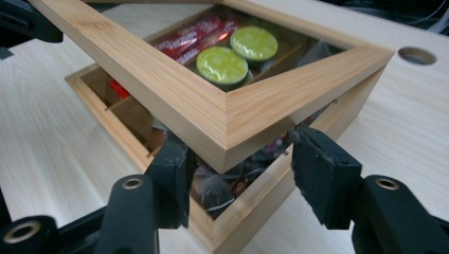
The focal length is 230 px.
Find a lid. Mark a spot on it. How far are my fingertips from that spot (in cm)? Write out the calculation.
Where the fingertips would meet: pixel (242, 140), depth: about 11.2 cm
Lid: pixel (253, 41), depth: about 25.6 cm
Forward = object depth - fingertip depth = 25.6 - 11.2 = 14.4 cm
Right of the fingertips: about 2.4 cm
Down from the fingertips: about -10.1 cm
Total distance = sqrt(forward^2 + right^2 + down^2) = sqrt(14.4^2 + 2.4^2 + (-10.1)^2) = 17.8 cm
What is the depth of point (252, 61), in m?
0.247
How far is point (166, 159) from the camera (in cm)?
7.2
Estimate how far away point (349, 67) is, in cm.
17.6
